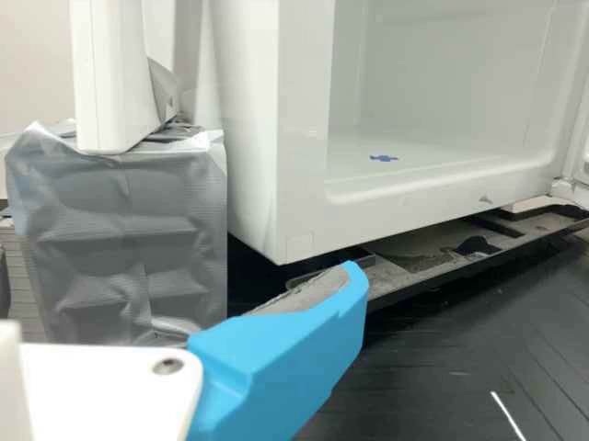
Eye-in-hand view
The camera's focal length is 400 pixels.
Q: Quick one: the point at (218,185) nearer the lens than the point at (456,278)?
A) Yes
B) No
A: A)
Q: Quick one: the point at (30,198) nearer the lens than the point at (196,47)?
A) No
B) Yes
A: B)
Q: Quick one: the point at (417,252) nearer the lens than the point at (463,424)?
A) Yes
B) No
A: B)
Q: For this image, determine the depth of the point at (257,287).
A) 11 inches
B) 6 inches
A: A)
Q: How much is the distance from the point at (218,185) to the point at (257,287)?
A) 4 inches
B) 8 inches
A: A)
